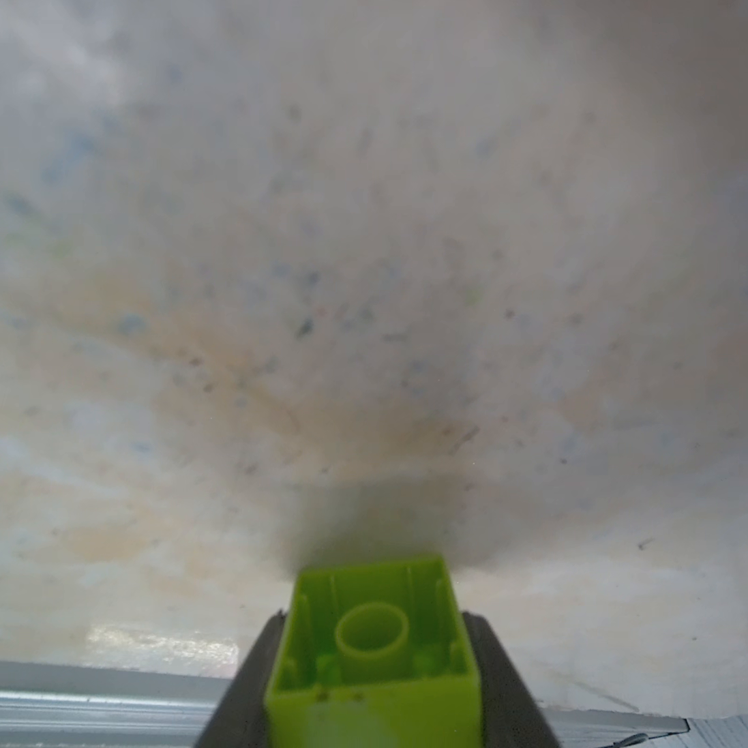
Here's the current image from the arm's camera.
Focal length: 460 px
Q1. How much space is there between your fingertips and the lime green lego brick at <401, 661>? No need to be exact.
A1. 2 cm

